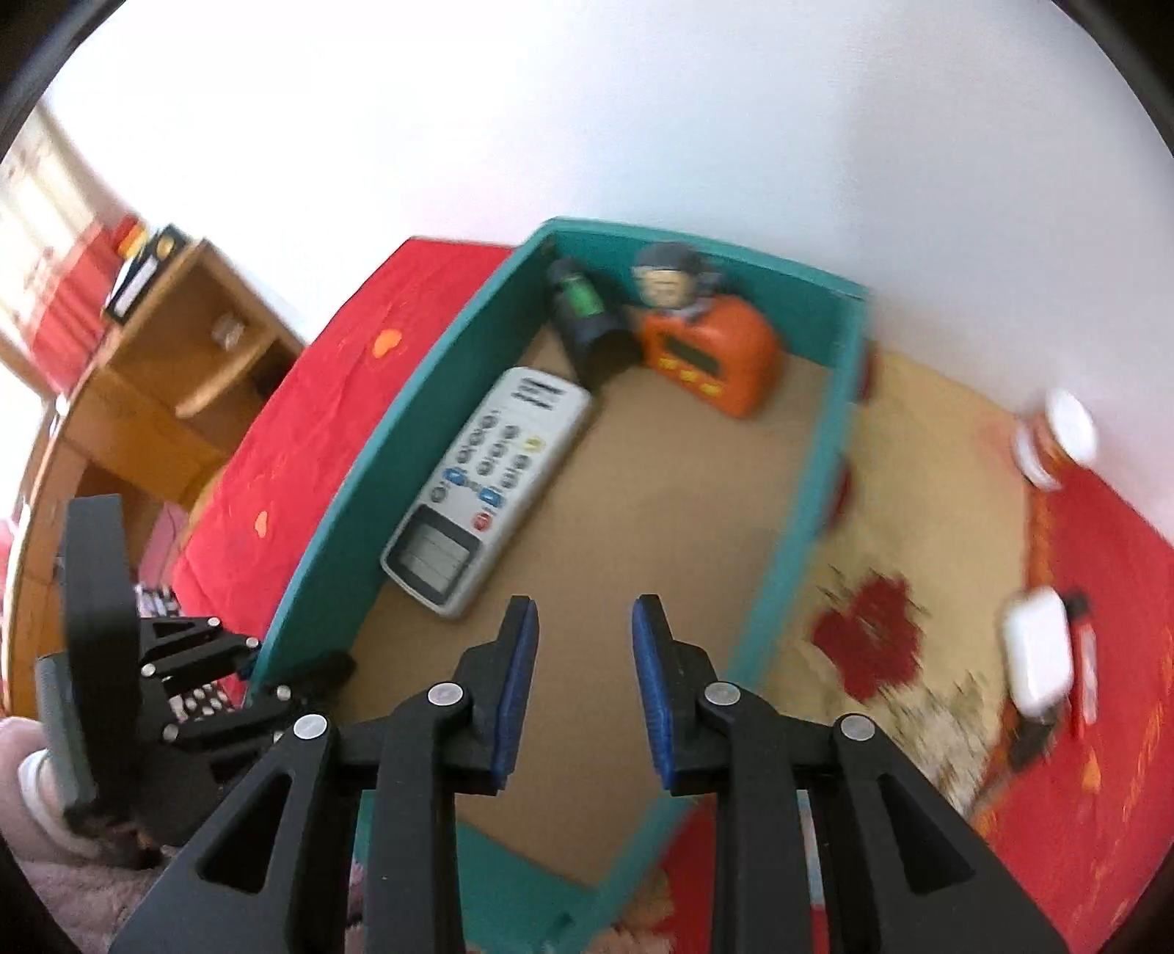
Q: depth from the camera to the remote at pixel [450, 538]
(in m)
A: 0.215
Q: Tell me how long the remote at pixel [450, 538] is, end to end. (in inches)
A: 5.4
